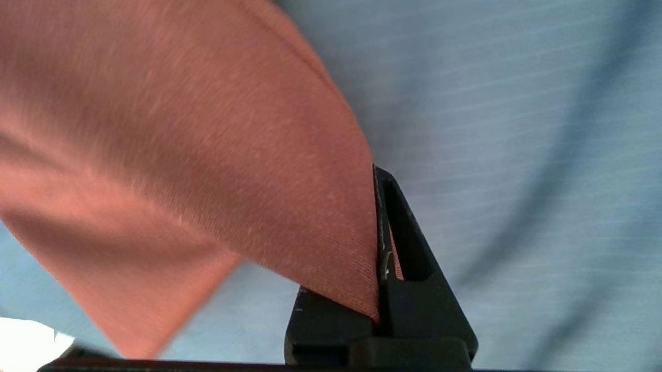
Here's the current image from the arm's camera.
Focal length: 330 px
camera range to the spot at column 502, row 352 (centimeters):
17.6
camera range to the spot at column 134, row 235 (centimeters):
16.6
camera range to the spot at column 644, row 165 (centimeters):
13.5
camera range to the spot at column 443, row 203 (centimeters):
15.1
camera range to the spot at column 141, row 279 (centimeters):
17.5
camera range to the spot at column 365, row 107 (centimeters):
12.7
